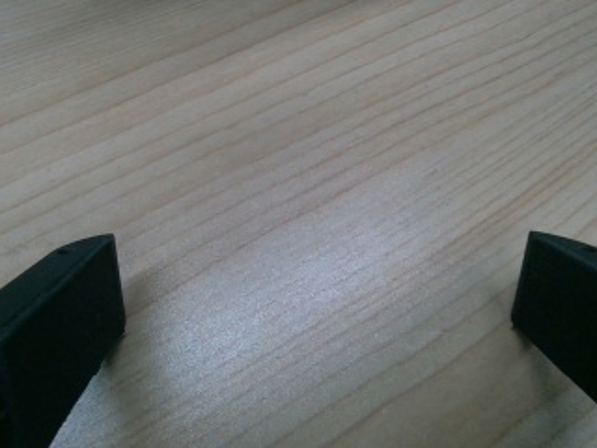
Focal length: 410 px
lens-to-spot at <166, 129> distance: 15.2 centimeters
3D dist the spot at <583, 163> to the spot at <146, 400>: 16.8 centimeters
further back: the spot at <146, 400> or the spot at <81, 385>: the spot at <146, 400>
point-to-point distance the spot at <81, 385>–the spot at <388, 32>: 17.6 centimeters
